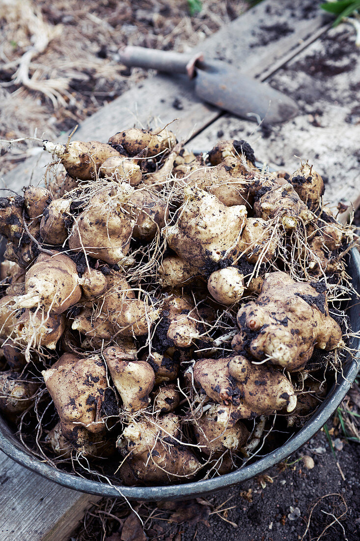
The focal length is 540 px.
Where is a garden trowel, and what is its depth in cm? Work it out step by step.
Position in the image: (218, 83)
Edges: (125, 47), (294, 114)
Apparent size = sqrt((294 - 125)^2 + (114 - 47)^2) = 182 px
Real size: about 26.5 cm
Depth = focal length * real size / apparent size = 540 * 26.5 / 182 = 78.6 cm
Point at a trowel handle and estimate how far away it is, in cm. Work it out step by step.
Position in the image: (160, 59)
Edges: (119, 54), (202, 59)
Apparent size = sqrt((202 - 119)^2 + (59 - 54)^2) = 83 px
Real size: about 12.7 cm
Depth = focal length * real size / apparent size = 540 * 12.7 / 83 = 82.6 cm
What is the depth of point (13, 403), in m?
0.523
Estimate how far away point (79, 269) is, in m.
0.498
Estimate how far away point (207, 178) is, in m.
0.534
